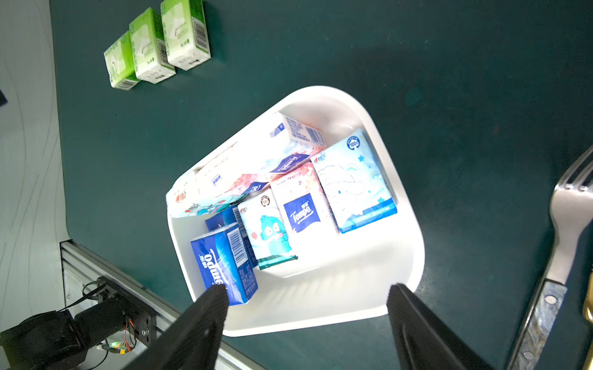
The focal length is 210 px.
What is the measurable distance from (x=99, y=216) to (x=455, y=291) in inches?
24.70

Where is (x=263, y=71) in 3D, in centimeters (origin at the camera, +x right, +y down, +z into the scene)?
(-4.2, -12.4, 24.9)

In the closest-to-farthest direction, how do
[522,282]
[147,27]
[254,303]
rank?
[522,282], [254,303], [147,27]

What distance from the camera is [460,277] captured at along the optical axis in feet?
0.59

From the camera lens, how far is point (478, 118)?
0.17 meters

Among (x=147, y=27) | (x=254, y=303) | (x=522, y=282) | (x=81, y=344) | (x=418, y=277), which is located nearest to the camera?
(x=418, y=277)

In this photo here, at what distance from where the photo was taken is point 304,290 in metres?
0.22

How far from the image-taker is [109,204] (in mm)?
424

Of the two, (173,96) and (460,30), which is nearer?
(460,30)

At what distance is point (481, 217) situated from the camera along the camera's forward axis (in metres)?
0.17

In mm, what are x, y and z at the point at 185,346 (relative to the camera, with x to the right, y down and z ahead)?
(-37, 50, 68)

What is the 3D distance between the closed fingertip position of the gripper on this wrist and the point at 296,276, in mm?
166

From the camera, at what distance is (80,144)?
1.510 ft

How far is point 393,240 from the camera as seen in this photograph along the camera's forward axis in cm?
20.0

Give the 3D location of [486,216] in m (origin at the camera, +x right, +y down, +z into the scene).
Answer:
(0.155, 0.026, 0.171)

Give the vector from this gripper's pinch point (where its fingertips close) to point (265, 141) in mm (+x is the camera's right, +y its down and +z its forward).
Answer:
(-31, -81, 68)

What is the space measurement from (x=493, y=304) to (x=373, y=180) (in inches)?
5.48

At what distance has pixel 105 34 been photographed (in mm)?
387

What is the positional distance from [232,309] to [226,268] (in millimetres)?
65

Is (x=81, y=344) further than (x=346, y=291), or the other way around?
(x=81, y=344)

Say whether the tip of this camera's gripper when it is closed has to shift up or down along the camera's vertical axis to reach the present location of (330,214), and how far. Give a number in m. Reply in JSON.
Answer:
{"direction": "up", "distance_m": 0.023}

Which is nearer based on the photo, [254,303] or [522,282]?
[522,282]

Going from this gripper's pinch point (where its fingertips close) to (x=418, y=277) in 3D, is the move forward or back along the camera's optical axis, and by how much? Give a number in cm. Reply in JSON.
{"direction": "forward", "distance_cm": 4.1}

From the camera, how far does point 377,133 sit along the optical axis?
0.457 feet

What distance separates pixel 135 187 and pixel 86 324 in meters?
0.23

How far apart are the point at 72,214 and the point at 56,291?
0.747 ft

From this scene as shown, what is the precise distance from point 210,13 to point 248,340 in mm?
421
